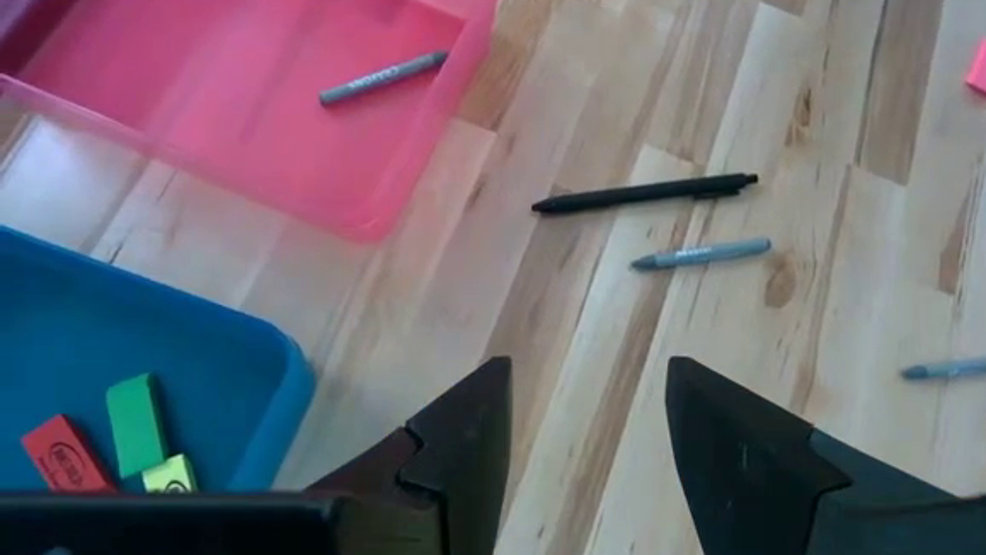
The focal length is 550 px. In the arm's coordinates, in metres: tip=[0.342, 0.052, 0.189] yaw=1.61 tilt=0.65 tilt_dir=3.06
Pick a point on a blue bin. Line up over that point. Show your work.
Blue bin: at (99, 327)
Going straight down, the gripper lands at: (535, 430)
Gap right in the picture ≈ -0.234 m
Gap up in the picture ≈ 0.052 m
Picture right, in the arm's axes = (cos(yaw), sin(yaw)) = (cos(1.61), sin(1.61)) = (-0.039, 0.999)
Picture up, in the arm's axes = (-sin(yaw), cos(yaw)) = (-0.999, -0.039)
Move = gap right × picture right + gap up × picture up = -0.234 × (-0.039, 0.999) + 0.052 × (-0.999, -0.039) = (-0.043, -0.236) m
Goal = tip + move = (0.342, 0.052) + (-0.043, -0.236) = (0.299, -0.184) m
Length of the move = √((-0.043)² + (-0.236)²) = 0.240 m
Lined up already (within 0.02 m)? 0.240 ≥ 0.02, so no
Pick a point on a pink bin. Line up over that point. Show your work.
Pink bin: at (183, 63)
Going straight down, the gripper lands at: (535, 430)
Gap right in the picture ≈ -0.219 m
Gap up in the picture ≈ 0.218 m
Picture right, in the arm's axes = (cos(yaw), sin(yaw)) = (cos(1.61), sin(1.61)) = (-0.039, 0.999)
Picture up, in the arm's axes = (-sin(yaw), cos(yaw)) = (-0.999, -0.039)
Move = gap right × picture right + gap up × picture up = -0.219 × (-0.039, 0.999) + 0.218 × (-0.999, -0.039) = (-0.209, -0.227) m
Goal = tip + move = (0.342, 0.052) + (-0.209, -0.227) = (0.133, -0.175) m
Length of the move = √((-0.209)² + (-0.227)²) = 0.309 m
Lined up already (within 0.02 m)? 0.309 ≥ 0.02, so no
